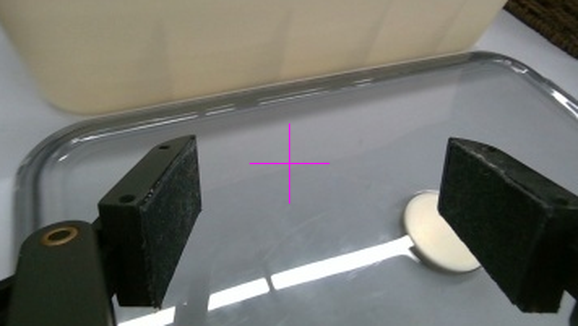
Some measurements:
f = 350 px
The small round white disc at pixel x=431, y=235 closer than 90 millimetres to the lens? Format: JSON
{"estimate": false}
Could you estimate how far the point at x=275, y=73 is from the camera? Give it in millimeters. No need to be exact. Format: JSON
{"estimate_mm": 187}
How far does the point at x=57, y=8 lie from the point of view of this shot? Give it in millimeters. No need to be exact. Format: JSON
{"estimate_mm": 120}
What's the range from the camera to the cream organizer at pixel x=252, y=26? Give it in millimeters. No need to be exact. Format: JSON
{"estimate_mm": 158}
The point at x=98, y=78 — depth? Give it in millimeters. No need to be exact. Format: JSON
{"estimate_mm": 148}
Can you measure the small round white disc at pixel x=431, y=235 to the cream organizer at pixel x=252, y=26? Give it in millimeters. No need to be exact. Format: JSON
{"estimate_mm": 119}
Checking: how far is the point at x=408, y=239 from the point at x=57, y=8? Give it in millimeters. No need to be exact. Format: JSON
{"estimate_mm": 159}
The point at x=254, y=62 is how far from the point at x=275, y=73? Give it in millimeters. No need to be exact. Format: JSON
{"estimate_mm": 16}
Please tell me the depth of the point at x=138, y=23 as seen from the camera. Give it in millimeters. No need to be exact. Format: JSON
{"estimate_mm": 135}
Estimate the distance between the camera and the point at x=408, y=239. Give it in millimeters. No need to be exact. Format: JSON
{"estimate_mm": 148}
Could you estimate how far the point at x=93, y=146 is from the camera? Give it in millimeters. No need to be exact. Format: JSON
{"estimate_mm": 153}
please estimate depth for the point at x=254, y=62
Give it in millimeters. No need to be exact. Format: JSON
{"estimate_mm": 175}
